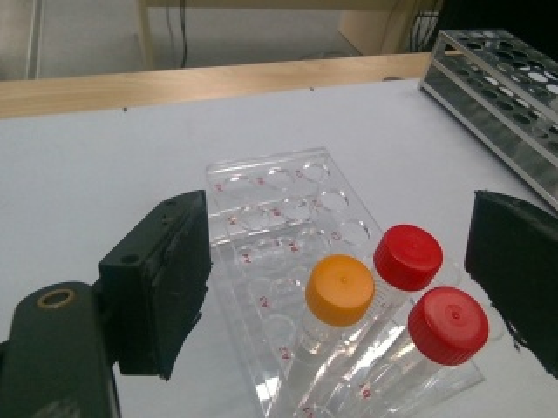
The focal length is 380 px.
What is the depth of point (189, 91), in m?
0.43
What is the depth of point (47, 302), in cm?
6.4
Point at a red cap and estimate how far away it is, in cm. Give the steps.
Position in the image: (408, 255)
Edges: (381, 244), (437, 272)
Size in the image = sqrt((437 - 381)^2 + (272 - 244)^2) = 63 px
True size: about 2.0 cm
Depth = focal length * true size / size in the image = 380 * 2.0 / 63 = 12.1 cm
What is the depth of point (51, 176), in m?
0.28
